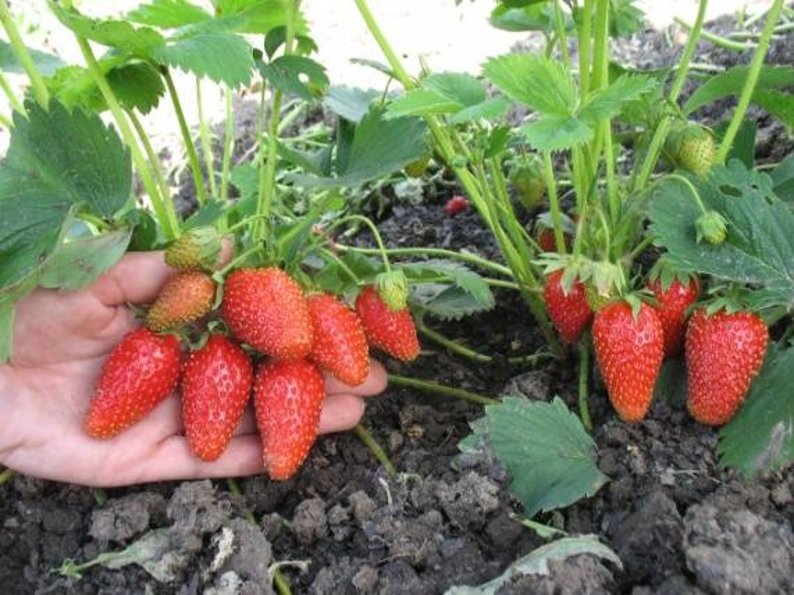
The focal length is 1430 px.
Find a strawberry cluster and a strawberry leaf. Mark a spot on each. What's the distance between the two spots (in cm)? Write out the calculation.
Strawberry cluster: pixel (232, 359), depth ≈ 54.7 cm
Strawberry leaf: pixel (544, 452), depth ≈ 51.4 cm
Gap across the image ≈ 12.0 cm
Depth gap = 54.7 − 51.4 = 3.3 cm
Distance = √(gap across the image² + depth gap²) = √(12.0² + 3.3²) = 12.4 cm
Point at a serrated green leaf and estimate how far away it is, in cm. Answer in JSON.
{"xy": [376, 150], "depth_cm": 54.2}
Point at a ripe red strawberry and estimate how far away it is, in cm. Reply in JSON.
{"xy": [214, 395], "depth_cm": 54.3}
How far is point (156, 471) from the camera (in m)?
0.560
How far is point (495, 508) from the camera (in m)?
0.523
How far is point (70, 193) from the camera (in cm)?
52.4
